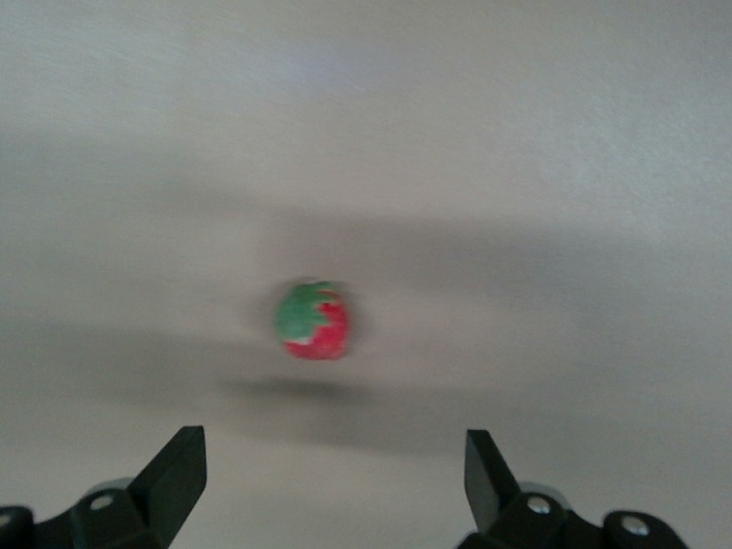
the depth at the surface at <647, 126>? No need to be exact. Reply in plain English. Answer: 0.18 meters, roughly.
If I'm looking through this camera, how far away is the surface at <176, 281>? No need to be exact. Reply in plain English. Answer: I'd estimate 0.19 meters.
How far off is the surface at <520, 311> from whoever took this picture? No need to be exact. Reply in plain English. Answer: It's 0.20 meters away.
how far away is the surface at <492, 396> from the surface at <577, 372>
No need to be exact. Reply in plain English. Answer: I get 0.04 meters.
